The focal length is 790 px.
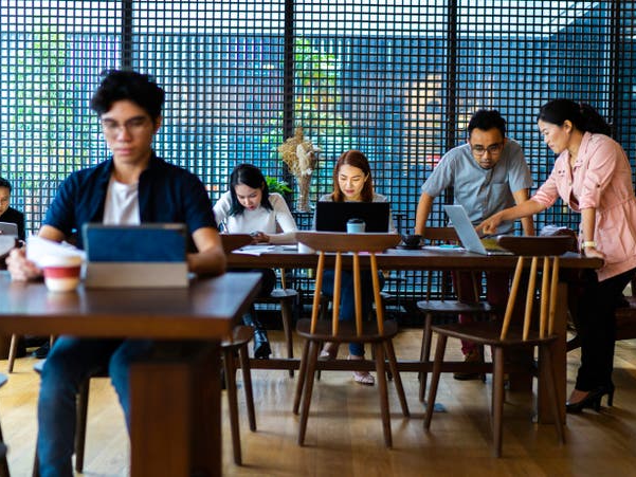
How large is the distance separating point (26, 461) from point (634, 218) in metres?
2.78

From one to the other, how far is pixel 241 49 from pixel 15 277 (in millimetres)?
4422

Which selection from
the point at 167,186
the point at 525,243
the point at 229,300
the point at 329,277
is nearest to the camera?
the point at 229,300

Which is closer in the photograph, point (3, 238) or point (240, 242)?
point (3, 238)

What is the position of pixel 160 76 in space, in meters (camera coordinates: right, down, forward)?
(-1.22, -1.25, 6.12)

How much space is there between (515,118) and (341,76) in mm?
1421

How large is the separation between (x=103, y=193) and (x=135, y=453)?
3.24ft

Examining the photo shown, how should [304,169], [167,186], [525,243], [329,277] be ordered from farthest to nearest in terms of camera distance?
1. [304,169]
2. [329,277]
3. [525,243]
4. [167,186]

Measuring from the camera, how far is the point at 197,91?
612cm

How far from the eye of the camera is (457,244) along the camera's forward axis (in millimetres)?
4548

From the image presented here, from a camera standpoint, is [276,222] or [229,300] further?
[276,222]

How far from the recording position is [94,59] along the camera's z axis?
6074mm

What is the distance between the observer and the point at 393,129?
6183 millimetres

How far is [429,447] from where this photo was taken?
3.14 meters

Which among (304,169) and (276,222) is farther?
(304,169)

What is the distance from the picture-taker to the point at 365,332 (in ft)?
10.5

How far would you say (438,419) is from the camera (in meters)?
3.57

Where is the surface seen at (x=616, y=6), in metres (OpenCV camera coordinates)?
(2.32, -1.80, 6.14)

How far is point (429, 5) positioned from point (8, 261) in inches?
186

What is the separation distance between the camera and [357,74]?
6.19 meters

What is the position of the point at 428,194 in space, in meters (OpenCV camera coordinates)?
(0.65, -0.26, 4.65)

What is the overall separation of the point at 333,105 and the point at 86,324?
193 inches

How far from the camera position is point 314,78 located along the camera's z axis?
614 centimetres
